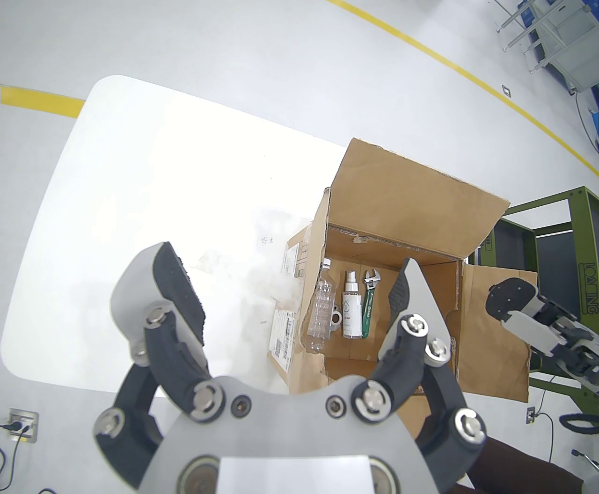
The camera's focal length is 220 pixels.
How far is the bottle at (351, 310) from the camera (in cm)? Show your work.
Actual size ~ 13.8 cm
Endpoints: (351, 271), (352, 338)
Apparent size = sqrt((352 - 351)**2 + (338 - 271)**2) = 67 px
Depth = focal length * actual size / apparent size = 220 * 13.8 / 67 = 45.3 cm
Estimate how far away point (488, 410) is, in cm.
130.6
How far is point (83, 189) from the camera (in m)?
0.384
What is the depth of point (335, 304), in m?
0.485
